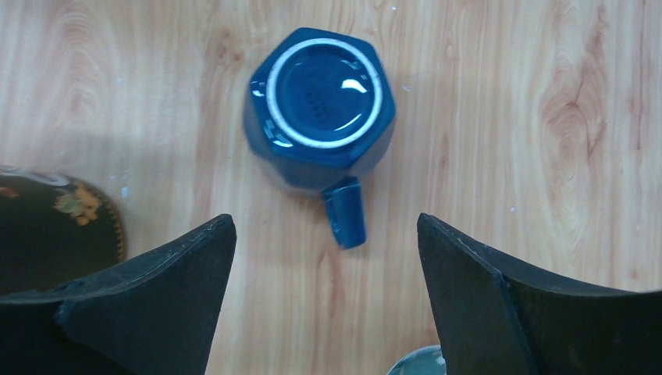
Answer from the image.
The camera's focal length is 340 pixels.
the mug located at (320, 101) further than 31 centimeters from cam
no
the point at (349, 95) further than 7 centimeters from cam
yes
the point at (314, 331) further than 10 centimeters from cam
yes
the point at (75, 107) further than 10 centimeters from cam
yes
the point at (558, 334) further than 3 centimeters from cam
yes
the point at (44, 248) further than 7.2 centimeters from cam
yes
